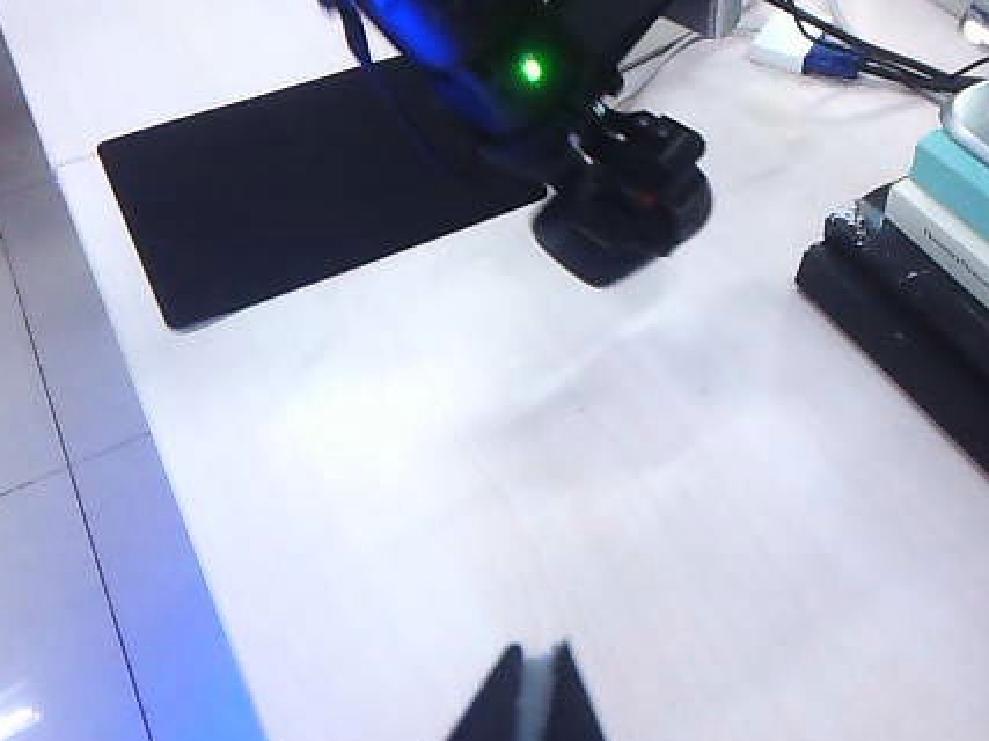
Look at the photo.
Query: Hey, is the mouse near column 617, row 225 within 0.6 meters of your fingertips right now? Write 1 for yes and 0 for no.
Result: 1
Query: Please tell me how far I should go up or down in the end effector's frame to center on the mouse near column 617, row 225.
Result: down by 0.139 meters
